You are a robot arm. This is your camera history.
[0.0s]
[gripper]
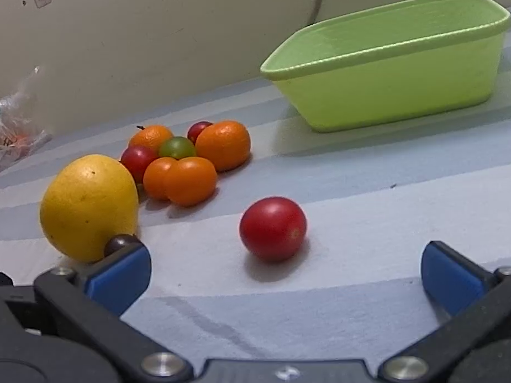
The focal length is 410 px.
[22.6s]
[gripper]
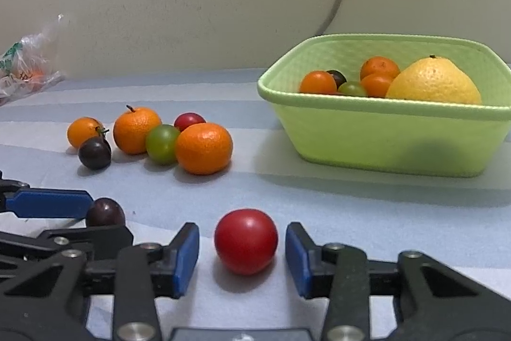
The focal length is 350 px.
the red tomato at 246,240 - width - 2.7 cm
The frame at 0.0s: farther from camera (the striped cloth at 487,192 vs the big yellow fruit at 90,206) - the big yellow fruit
